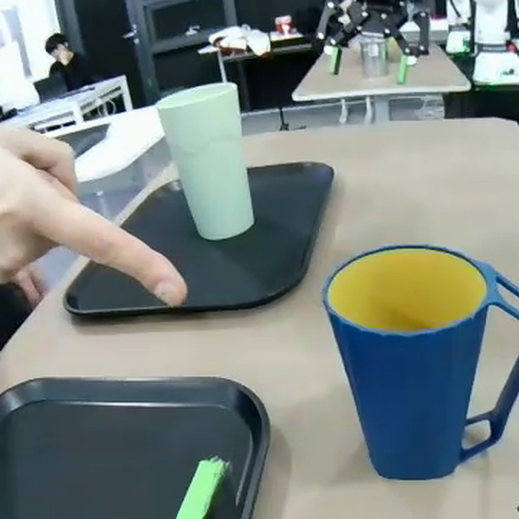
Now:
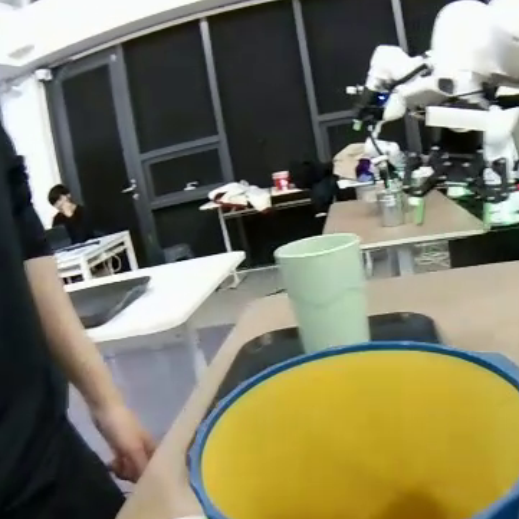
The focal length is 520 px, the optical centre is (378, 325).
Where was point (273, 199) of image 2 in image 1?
[273, 43]
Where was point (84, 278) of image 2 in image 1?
[75, 124]
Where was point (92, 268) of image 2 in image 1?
[86, 114]
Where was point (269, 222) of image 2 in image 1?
[268, 66]
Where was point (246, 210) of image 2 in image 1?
[245, 54]
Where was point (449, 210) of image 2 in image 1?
[441, 65]
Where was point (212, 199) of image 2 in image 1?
[211, 42]
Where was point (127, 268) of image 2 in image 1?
[123, 111]
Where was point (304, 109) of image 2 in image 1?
out of view
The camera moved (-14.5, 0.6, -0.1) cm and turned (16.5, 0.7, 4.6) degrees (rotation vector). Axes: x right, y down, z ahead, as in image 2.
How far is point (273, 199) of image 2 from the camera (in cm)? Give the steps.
Same point in image 1: (273, 43)
Lens distortion: too large to triangulate
Estimated depth ~ 393.6 cm
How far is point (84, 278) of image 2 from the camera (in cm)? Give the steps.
Same point in image 1: (75, 124)
Lens distortion: too large to triangulate
Estimated depth ~ 326.0 cm
